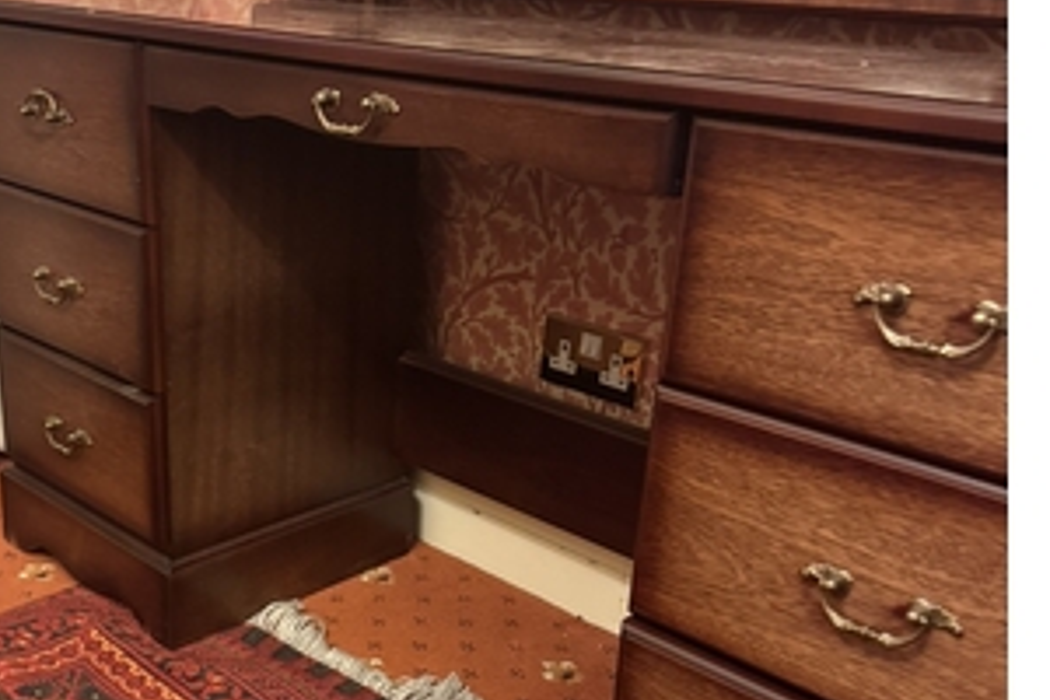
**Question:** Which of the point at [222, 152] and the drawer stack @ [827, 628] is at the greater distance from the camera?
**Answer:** The point at [222, 152].

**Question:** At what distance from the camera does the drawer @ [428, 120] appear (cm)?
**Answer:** 119 cm.

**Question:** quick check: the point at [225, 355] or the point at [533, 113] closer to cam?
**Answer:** The point at [533, 113].

